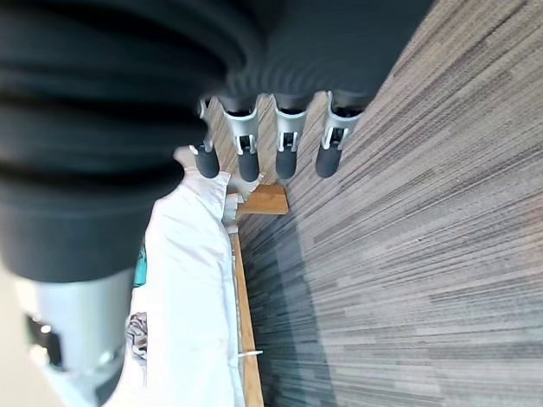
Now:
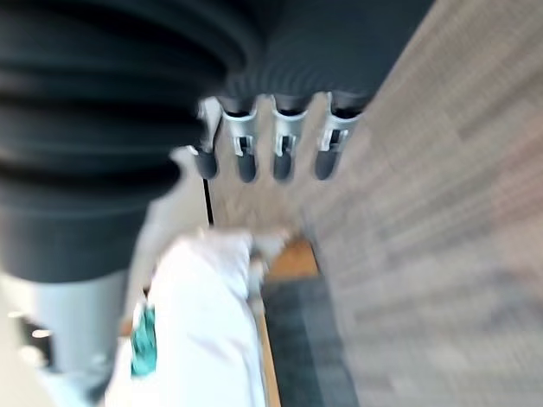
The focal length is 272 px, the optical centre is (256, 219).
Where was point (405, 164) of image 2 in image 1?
hidden
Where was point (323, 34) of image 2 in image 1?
on the gripper
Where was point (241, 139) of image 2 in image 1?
on the gripper
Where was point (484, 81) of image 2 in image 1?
hidden
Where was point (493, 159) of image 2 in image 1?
[405, 84]
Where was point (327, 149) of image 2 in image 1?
on the gripper
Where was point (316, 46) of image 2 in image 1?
on the gripper
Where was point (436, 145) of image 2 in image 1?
hidden
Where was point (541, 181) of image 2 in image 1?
[435, 95]
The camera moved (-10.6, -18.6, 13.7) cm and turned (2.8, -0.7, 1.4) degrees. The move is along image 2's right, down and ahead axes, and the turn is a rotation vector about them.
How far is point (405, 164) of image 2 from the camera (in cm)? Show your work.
Same point in image 1: hidden, so can't triangulate
Estimated depth ≈ 70.0 cm
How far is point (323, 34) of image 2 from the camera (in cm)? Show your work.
Same point in image 1: it moves with the camera, so can't triangulate
Estimated depth ≈ 6.5 cm
